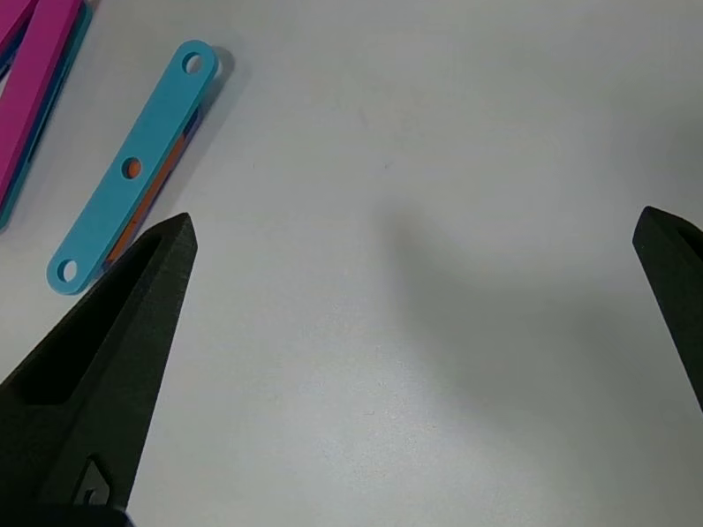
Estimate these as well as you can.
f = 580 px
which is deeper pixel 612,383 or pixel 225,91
Probably pixel 225,91.
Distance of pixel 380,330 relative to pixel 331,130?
I'd say 8.1 centimetres.
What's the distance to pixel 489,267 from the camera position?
Looks like 20.4 centimetres.
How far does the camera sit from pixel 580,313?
Roughly 19.3 centimetres from the viewpoint.
